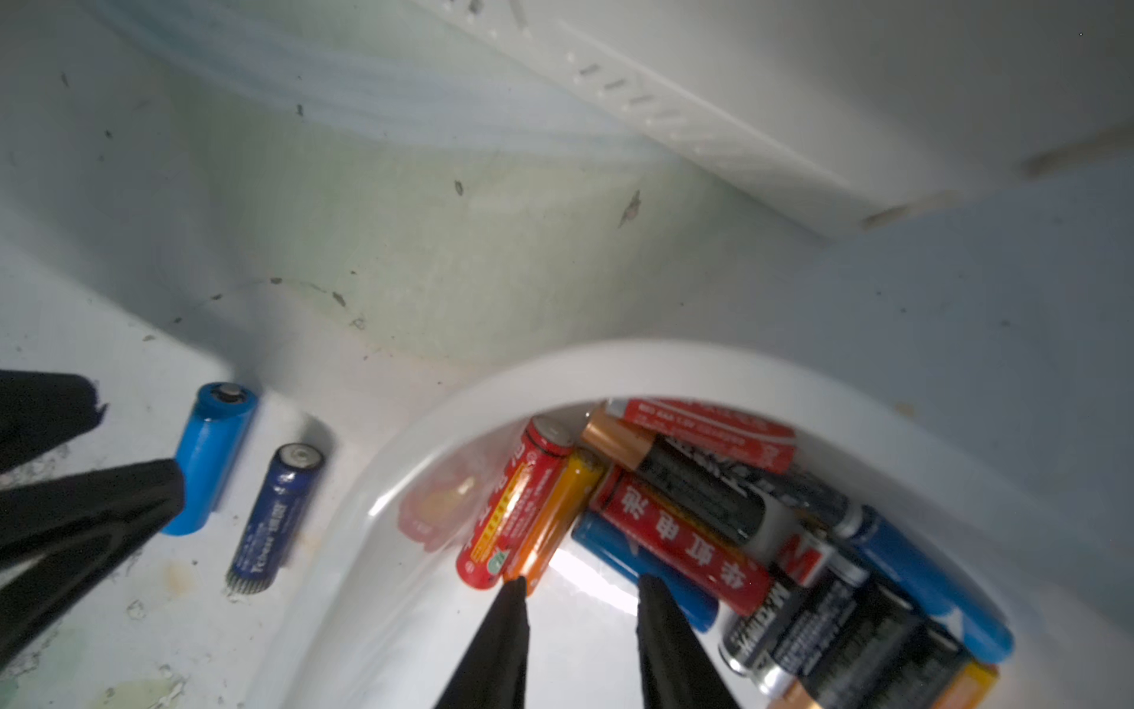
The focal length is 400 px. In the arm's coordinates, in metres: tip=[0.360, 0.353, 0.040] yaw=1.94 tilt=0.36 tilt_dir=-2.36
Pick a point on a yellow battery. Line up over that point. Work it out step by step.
Yellow battery: at (585, 468)
Where the gripper would land: (580, 552)
Error right in the image ≈ 0.001 m
Error up in the image ≈ 0.023 m
Image right, in the arm's axes = (cos(yaw), sin(yaw)) = (cos(1.94), sin(1.94)) = (-0.361, 0.933)
Image up, in the arm's axes = (-sin(yaw), cos(yaw)) = (-0.933, -0.361)
Move = error right · image right + error up · image up = 0.001 · (-0.361, 0.933) + 0.023 · (-0.933, -0.361) = (-0.022, -0.007) m
Goal = tip + move = (0.360, 0.353) + (-0.022, -0.007) = (0.338, 0.346) m
Length of the move = √((-0.022)² + (-0.007)²) = 0.023 m
Lined up to begin with (within 0.02 m)? 0.023 ≥ 0.02, so no
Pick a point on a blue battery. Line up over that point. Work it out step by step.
Blue battery: at (226, 402)
Where the gripper would land: (580, 552)
Error right in the image ≈ -0.110 m
Error up in the image ≈ 0.035 m
Image right, in the arm's axes = (cos(yaw), sin(yaw)) = (cos(1.94), sin(1.94)) = (-0.361, 0.933)
Image up, in the arm's axes = (-sin(yaw), cos(yaw)) = (-0.933, -0.361)
Move = error right · image right + error up · image up = -0.110 · (-0.361, 0.933) + 0.035 · (-0.933, -0.361) = (0.007, -0.115) m
Goal = tip + move = (0.360, 0.353) + (0.007, -0.115) = (0.367, 0.238) m
Length of the move = √(0.007² + (-0.115)²) = 0.115 m
Lined up to begin with (within 0.02 m)? 0.115 ≥ 0.02, so no
